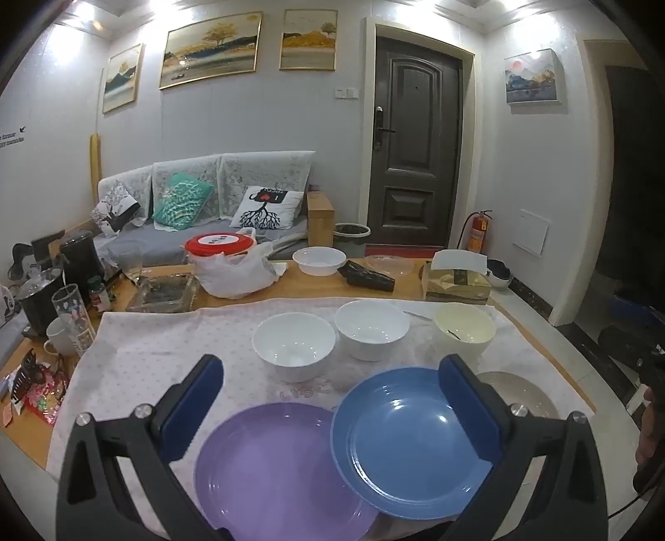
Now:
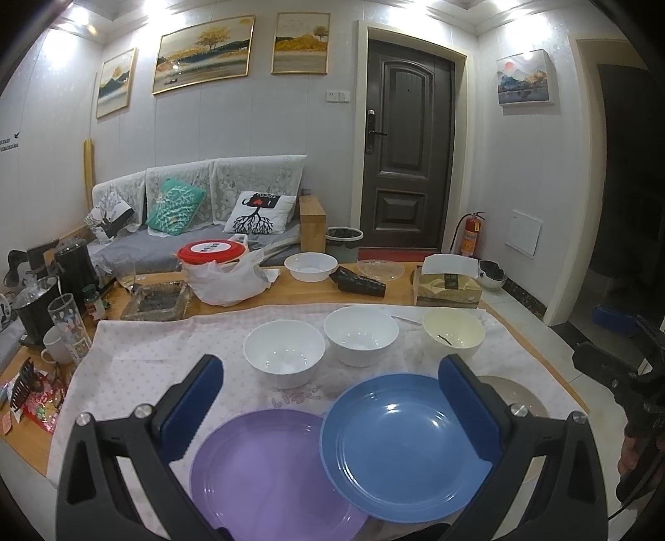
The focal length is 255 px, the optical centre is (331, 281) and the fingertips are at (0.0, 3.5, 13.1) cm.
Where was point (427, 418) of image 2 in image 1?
[438, 413]
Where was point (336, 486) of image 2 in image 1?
[347, 482]
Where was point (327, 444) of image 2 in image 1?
[338, 439]
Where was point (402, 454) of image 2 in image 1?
[413, 450]
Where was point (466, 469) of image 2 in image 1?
[477, 466]
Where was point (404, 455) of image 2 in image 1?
[415, 450]
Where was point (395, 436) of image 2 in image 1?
[406, 431]
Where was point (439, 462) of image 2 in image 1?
[449, 459]
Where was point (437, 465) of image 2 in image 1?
[447, 461]
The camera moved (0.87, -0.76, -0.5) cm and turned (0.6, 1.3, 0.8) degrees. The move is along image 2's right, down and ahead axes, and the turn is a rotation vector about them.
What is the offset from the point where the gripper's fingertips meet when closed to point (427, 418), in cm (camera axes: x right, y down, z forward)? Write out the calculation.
Same point in image 1: (438, 413)
Lens distortion: too large to triangulate
Estimated depth ≈ 27.2 cm
Right of the camera ≈ 12.1 cm
Down from the camera ≈ 17.2 cm
Offset = (right, down, depth) − fingertips = (12.1, 17.2, 27.2) − (0.0, 3.5, 13.1) = (12.1, 13.7, 14.1) cm
Is that point where the fingertips would close? no
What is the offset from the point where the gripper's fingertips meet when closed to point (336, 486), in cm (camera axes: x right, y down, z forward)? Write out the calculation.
Same point in image 1: (347, 482)
Lens distortion: too large to triangulate
Estimated depth ≈ 17.4 cm
Right of the camera ≈ 0.5 cm
Down from the camera ≈ 18.3 cm
Offset = (right, down, depth) − fingertips = (0.5, 18.3, 17.4) − (0.0, 3.5, 13.1) = (0.5, 14.8, 4.3) cm
Is that point where the fingertips would close? no
